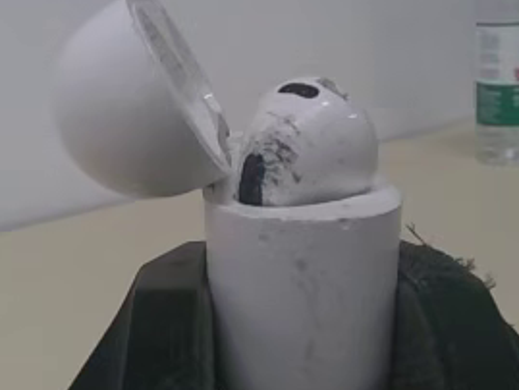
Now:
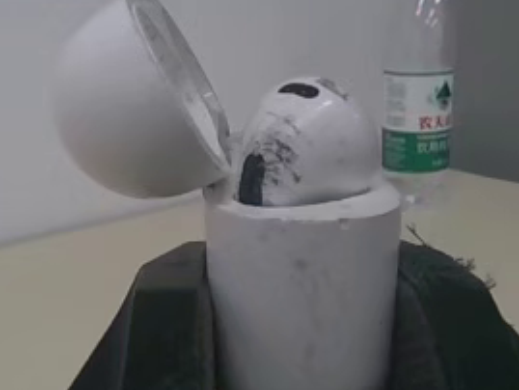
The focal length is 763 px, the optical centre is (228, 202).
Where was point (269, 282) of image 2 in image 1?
moved
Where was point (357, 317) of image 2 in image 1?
moved
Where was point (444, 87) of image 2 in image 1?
out of view
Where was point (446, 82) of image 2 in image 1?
out of view
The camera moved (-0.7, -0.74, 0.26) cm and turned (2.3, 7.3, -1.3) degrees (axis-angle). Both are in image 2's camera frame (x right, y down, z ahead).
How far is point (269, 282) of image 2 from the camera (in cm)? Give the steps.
Same point in image 1: it moved, so can't triangulate
Depth ~ 7.5 cm
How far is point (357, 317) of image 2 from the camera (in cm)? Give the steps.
Same point in image 1: it moved, so can't triangulate
Depth ~ 7.6 cm
